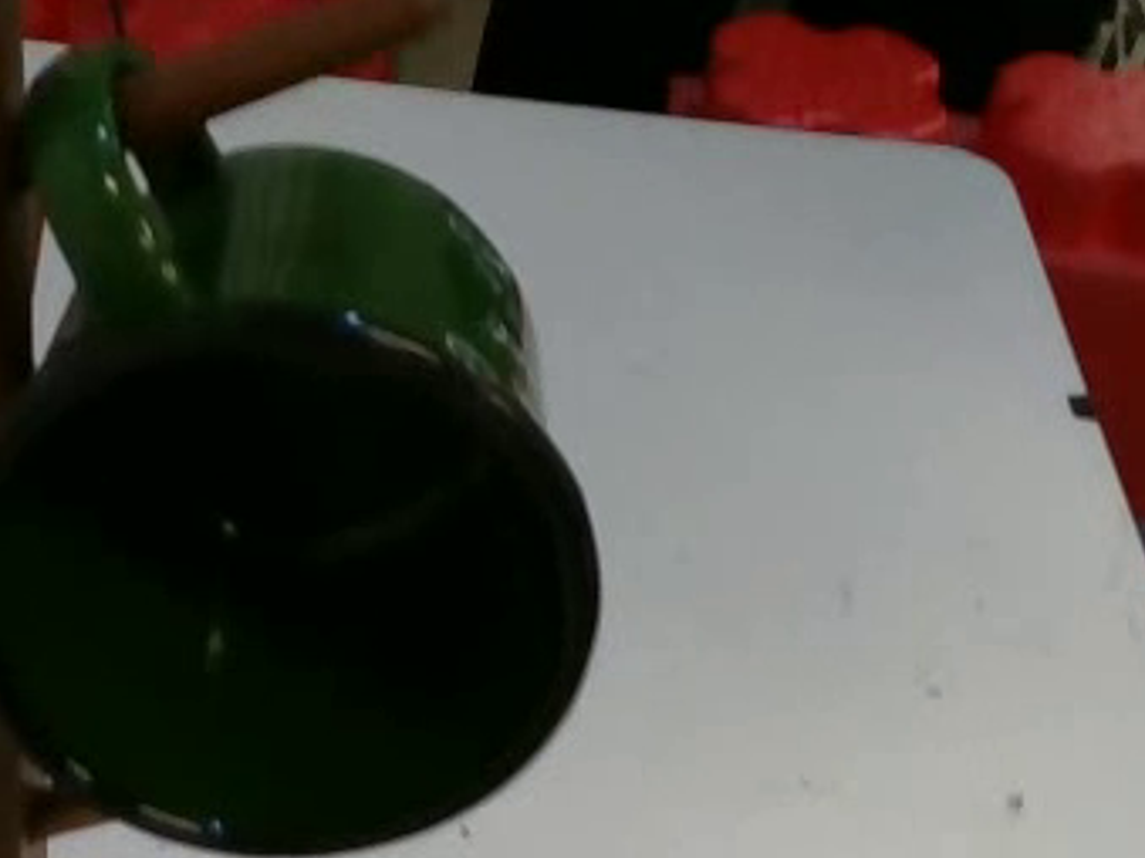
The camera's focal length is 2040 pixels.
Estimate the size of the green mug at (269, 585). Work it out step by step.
Physical size ≈ 10.7 cm
Opposite edges: (221, 845), (349, 158)
Apparent size = √((349 − 221)² + (845 − 158)²) = 699 px
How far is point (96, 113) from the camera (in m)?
0.273
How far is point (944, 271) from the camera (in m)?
0.840
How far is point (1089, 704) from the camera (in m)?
0.646
